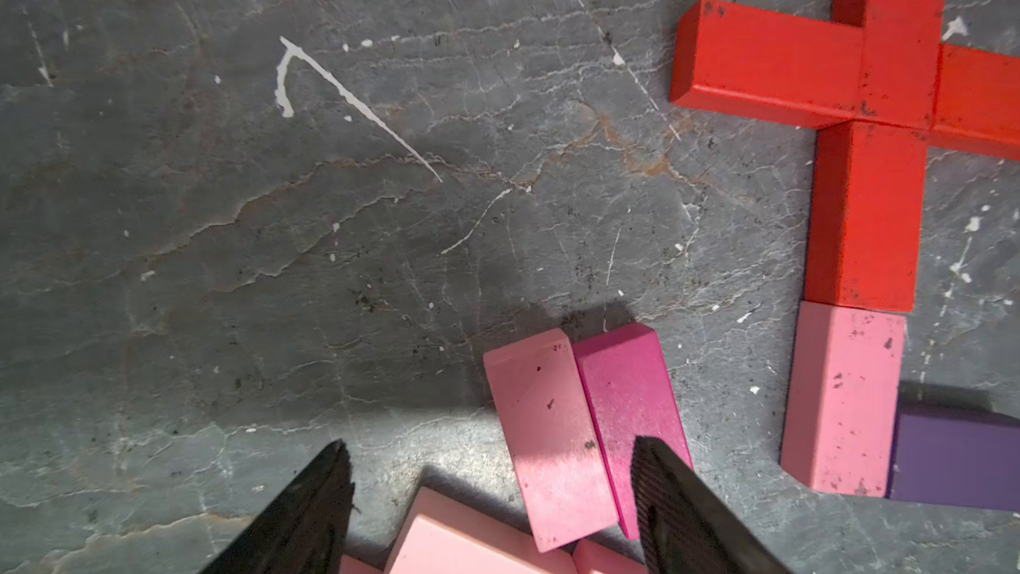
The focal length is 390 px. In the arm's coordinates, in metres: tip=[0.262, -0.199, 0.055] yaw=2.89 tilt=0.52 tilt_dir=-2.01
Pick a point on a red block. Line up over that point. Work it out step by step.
Red block: pixel (867, 194)
Spot straight below the gripper: (482, 409)
Offset right in the picture ≈ 0.130 m
Offset up in the picture ≈ 0.069 m
Picture right, in the arm's axes = (cos(yaw), sin(yaw)) = (cos(2.89), sin(2.89)) = (-0.969, 0.249)
Picture up, in the arm's axes = (-sin(yaw), cos(yaw)) = (-0.249, -0.969)
Move = offset right × picture right + offset up × picture up = 0.130 × (-0.969, 0.249) + 0.069 × (-0.249, -0.969) = (-0.143, -0.034) m
New position = tip + move = (0.262, -0.199) + (-0.143, -0.034) = (0.119, -0.233) m
Length of the move = √((-0.143)² + (-0.034)²) = 0.147 m
Already lined up (within 0.02 m)? 0.147 ≥ 0.02, so no
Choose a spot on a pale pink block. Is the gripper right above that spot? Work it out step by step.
Pale pink block: pixel (532, 367)
Spot straight below the gripper: (482, 409)
Offset right in the picture ≈ 0.015 m
Offset up in the picture ≈ 0.016 m
Picture right, in the arm's axes = (cos(yaw), sin(yaw)) = (cos(2.89), sin(2.89)) = (-0.969, 0.249)
Picture up, in the arm's axes = (-sin(yaw), cos(yaw)) = (-0.249, -0.969)
Move = offset right × picture right + offset up × picture up = 0.015 × (-0.969, 0.249) + 0.016 × (-0.249, -0.969) = (-0.019, -0.012) m
New position = tip + move = (0.262, -0.199) + (-0.019, -0.012) = (0.243, -0.211) m
Length of the move = √((-0.019)² + (-0.012)²) = 0.022 m
Lined up (within 0.02 m)? 0.022 ≥ 0.02, so no
